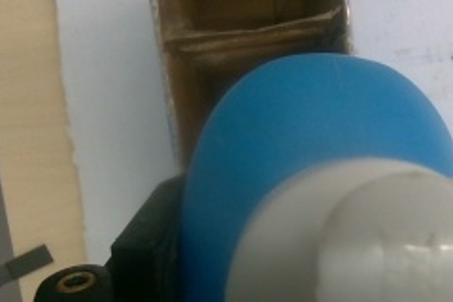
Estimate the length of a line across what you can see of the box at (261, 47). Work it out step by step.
Actual size ≈ 10.2 cm
Edges: (164, 56), (346, 41)
Size in the image = √((346 - 164)² + (56 - 41)²) = 183 px
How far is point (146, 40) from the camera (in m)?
0.388
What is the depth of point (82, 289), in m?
0.068
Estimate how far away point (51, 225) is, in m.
0.412
